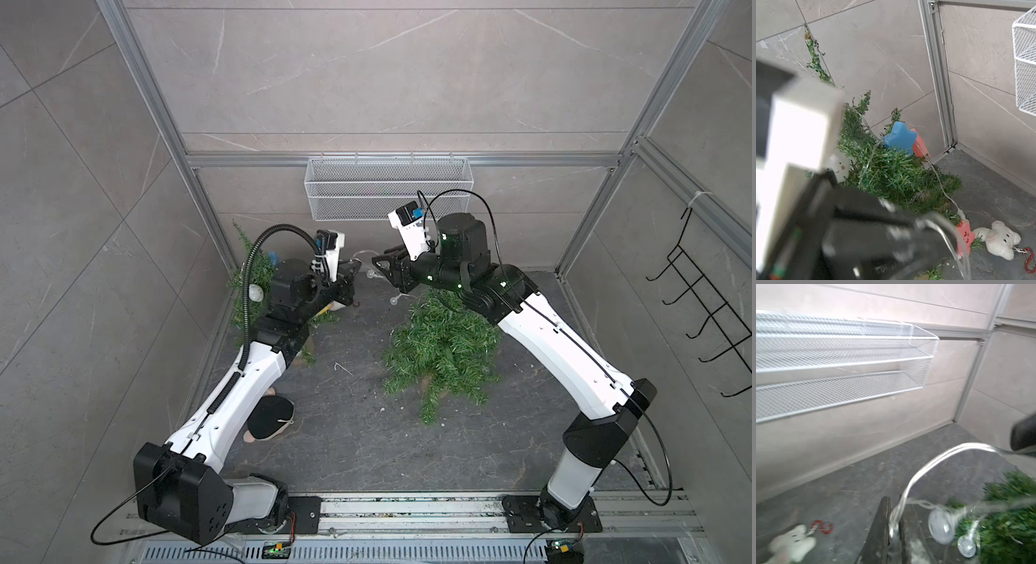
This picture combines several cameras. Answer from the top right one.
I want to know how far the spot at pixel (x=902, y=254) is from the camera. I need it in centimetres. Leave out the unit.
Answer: 14.3
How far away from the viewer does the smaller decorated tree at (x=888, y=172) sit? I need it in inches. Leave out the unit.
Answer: 13.1
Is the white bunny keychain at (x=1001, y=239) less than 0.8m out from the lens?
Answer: yes
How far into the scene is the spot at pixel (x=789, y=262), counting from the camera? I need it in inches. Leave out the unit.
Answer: 5.3
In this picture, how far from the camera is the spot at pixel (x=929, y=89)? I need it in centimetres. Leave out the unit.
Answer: 73.6
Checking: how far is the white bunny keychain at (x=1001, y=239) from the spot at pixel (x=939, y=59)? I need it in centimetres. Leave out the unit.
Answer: 47.2
